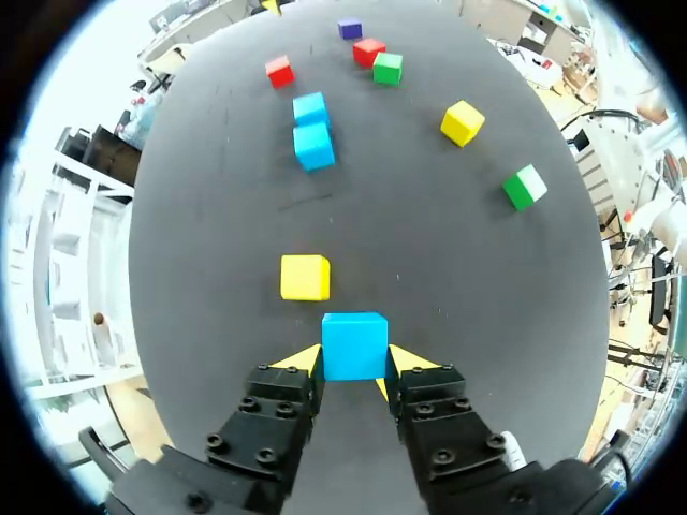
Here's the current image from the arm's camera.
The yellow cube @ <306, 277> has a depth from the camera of 15.9 cm.
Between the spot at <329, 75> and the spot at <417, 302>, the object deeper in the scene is the spot at <329, 75>.
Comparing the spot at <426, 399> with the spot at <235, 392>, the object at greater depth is the spot at <235, 392>.
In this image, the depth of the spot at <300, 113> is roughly 17.5 cm.
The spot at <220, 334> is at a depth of 19.0 cm.
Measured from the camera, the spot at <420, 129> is 19.5 cm away.
